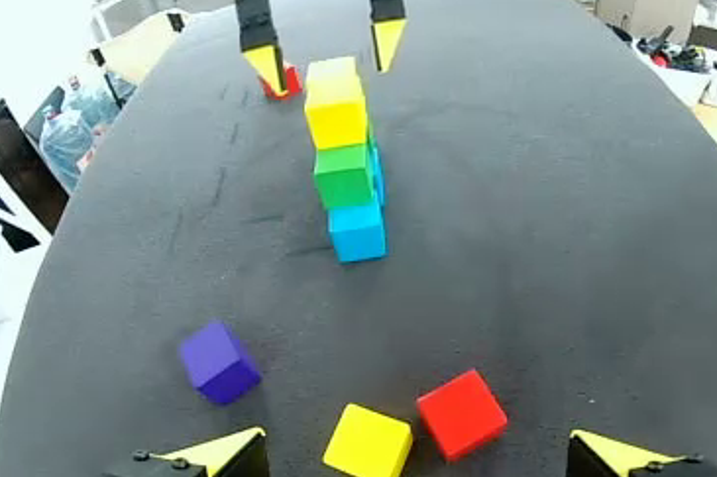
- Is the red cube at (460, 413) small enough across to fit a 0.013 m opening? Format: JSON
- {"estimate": false}
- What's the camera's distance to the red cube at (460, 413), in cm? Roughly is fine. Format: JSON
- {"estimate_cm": 18}
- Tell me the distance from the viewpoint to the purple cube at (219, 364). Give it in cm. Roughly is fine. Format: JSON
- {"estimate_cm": 20}
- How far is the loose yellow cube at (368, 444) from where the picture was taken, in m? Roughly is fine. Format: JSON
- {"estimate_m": 0.17}
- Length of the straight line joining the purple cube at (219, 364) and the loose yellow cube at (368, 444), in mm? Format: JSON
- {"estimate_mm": 90}
